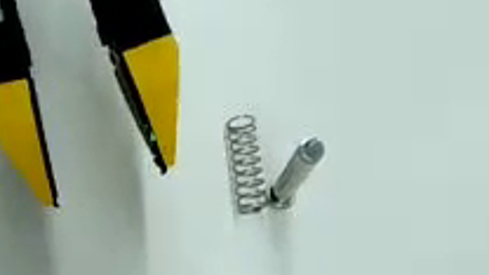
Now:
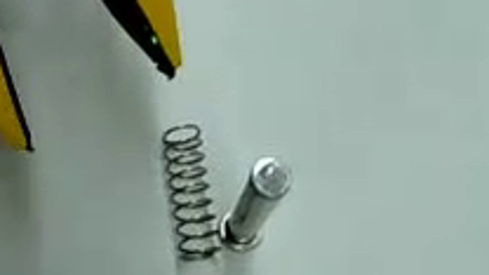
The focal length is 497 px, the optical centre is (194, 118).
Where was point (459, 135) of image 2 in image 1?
[446, 136]
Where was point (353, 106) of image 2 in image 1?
[366, 110]
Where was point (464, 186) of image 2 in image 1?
[447, 175]
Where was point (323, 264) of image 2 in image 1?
[339, 222]
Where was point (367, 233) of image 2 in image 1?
[372, 203]
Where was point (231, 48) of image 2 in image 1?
[276, 61]
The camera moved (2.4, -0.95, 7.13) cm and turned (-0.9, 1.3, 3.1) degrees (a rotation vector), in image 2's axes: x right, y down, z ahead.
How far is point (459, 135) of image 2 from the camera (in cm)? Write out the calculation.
Same point in image 1: (446, 136)
Lens distortion: too large to triangulate
Depth: about 21.5 cm
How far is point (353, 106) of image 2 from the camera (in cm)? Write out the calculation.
Same point in image 1: (366, 110)
Lens distortion: too large to triangulate
Depth: about 21.7 cm
